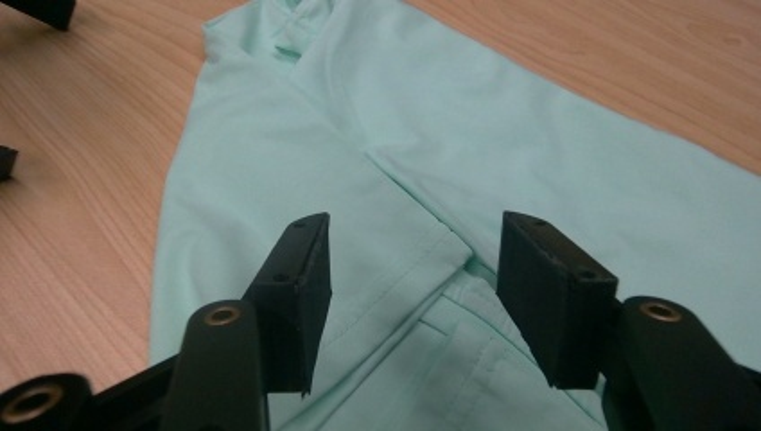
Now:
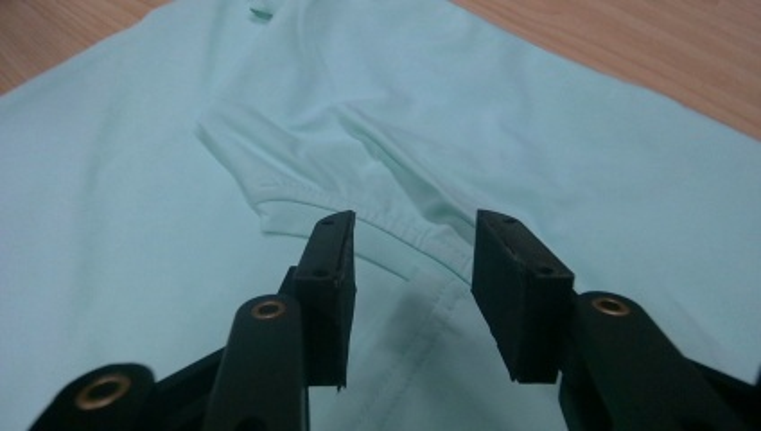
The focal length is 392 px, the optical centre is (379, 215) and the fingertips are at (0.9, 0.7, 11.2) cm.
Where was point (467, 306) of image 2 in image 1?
[506, 367]
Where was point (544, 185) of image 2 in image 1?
[579, 236]
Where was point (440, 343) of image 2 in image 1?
[480, 407]
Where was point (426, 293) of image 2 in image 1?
[466, 353]
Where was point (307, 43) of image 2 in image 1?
[336, 85]
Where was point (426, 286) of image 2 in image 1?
[466, 346]
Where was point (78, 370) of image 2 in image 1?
out of view
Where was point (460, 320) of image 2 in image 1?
[500, 382]
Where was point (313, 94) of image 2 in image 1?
[341, 139]
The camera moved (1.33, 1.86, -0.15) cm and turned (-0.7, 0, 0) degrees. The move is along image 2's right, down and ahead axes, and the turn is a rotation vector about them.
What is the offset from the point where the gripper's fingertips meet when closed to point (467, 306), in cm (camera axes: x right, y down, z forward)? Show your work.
Same point in image 1: (506, 367)
Lens distortion: small
Corrected for the turn = (506, 367) rotated by (0.7, 0, 0) degrees = (505, 362)
Disparity in y = 362 - 306 = 56 px
Pixels from centre = 362 - 215 = 147 px
Depth = (focal length * move down - pixels from centre * move ahead) / disparity = (392 * 1.86 - 147 * (-0.15)) / 56 = (729.12 - (-22.05)) / 56 = 751.17 / 56 = 13.4 cm
Right of the camera = (x - centre x) * depth / focal length = (467 - 379) * 13.4 / 392 = 3.0 cm
Down from the camera = (y - centre y) * depth / focal length = (306 - 215) * 13.4 / 392 = 3.1 cm
Offset = (right, down, depth) - fingertips = (3.0, 3.1, 13.4) - (0.9, 0.7, 11.2) = (2.1, 2.4, 2.2) cm
Would the fingertips close on that exact spot? no
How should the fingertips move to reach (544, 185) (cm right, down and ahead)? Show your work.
Same point in image 1: (579, 236)
Lens distortion: small
Corrected for the turn = (579, 236) rotated by (0.7, 0, 0) degrees = (579, 231)
Disparity in y = 231 - 185 = 46 px
Pixels from centre = 231 - 215 = 16 px
Depth = (focal length * move down - pixels from centre * move ahead) / disparity = (392 * 1.86 - 16 * (-0.15)) / 46 = (729.12 - (-2.4)) / 46 = 731.52 / 46 = 15.9 cm
Right of the camera = (x - centre x) * depth / focal length = (544 - 379) * 15.9 / 392 = 6.7 cm
Down from the camera = (y - centre y) * depth / focal length = (185 - 215) * 15.9 / 392 = -1.2 cm
Offset = (right, down, depth) - fingertips = (6.7, -1.2, 15.9) - (0.9, 0.7, 11.2) = (5.8, -1.9, 4.7) cm
Would the fingertips close on that exact spot? no
